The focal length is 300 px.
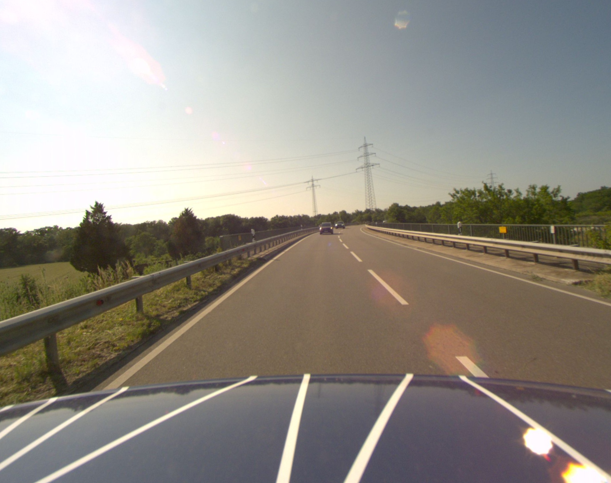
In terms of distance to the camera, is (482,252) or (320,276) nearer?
(320,276)

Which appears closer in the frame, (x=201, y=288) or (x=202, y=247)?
(x=201, y=288)

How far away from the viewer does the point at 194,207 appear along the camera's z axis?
6503cm

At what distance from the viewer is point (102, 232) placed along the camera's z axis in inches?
2061

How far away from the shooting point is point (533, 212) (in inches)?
959

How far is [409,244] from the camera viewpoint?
1868cm

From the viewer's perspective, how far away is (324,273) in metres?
9.74

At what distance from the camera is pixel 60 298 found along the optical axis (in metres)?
6.83

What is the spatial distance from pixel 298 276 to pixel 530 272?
641 cm

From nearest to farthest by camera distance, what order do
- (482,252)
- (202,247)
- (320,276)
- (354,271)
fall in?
(320,276)
(354,271)
(482,252)
(202,247)

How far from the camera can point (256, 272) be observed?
10.3m

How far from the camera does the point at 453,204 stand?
36340mm

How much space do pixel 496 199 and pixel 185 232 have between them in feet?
179

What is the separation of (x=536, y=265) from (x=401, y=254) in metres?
6.16

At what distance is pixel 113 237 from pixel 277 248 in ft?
148

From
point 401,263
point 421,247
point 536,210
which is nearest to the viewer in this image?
point 401,263

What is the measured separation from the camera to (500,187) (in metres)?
25.2

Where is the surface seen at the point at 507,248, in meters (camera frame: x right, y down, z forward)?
(6.29, 0.22, 9.44)

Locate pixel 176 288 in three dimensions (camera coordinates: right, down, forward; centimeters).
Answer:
(-258, 93, 612)

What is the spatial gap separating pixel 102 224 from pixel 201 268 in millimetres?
56650

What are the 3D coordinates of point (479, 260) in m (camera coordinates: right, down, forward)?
(6.25, 0.65, 10.92)

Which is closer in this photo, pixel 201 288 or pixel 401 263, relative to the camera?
pixel 201 288

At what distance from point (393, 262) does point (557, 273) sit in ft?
16.2
